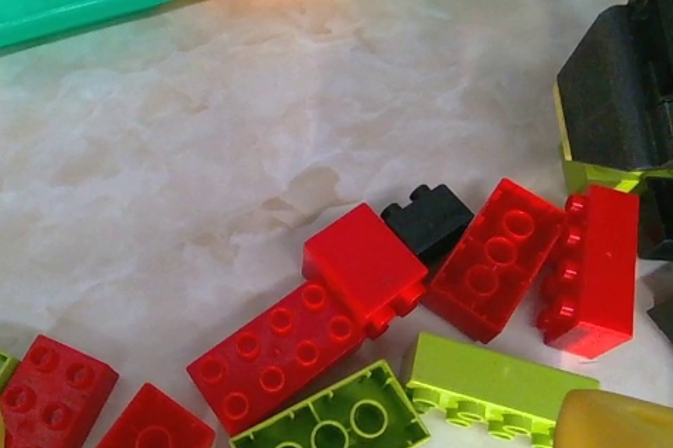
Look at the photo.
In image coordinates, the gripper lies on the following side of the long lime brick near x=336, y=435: left.
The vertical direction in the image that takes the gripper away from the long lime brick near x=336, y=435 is up.
